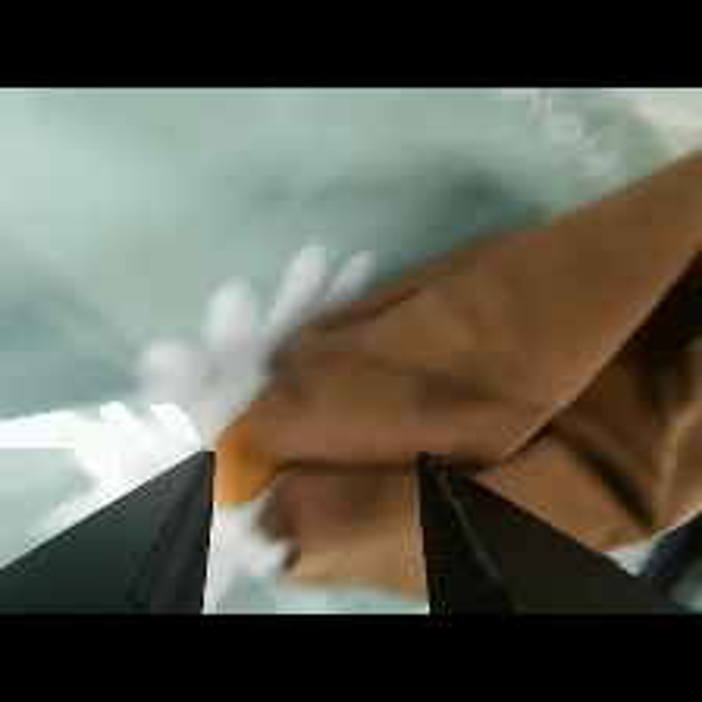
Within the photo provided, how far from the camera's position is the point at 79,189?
5.20 inches

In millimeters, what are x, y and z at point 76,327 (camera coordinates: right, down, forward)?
(-49, -7, 147)

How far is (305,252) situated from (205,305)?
29mm

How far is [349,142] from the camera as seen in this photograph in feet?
0.565

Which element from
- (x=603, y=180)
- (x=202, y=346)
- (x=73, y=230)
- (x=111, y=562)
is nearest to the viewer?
(x=111, y=562)

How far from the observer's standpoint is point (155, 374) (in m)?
0.168

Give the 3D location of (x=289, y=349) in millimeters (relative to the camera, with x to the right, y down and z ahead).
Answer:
(-10, -4, 197)

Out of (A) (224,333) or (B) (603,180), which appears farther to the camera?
(B) (603,180)

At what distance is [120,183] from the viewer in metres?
0.137

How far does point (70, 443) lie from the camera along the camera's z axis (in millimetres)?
161

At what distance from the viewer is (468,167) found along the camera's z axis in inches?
8.26

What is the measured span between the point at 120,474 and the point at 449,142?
4.67 inches

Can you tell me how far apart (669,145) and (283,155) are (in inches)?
7.88

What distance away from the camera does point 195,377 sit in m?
0.178

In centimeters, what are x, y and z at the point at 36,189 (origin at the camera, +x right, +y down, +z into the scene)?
(-4.9, -2.9, 12.7)

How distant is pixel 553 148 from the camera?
9.28 inches

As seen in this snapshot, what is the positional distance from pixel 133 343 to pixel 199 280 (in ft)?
0.063

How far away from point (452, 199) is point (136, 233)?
101 millimetres

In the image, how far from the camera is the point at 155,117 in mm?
135

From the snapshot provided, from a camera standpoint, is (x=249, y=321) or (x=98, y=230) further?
(x=249, y=321)

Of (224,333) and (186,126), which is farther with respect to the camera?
(224,333)

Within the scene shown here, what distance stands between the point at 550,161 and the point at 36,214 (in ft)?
0.550

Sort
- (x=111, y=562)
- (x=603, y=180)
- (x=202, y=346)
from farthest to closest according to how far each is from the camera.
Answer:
(x=603, y=180) → (x=202, y=346) → (x=111, y=562)
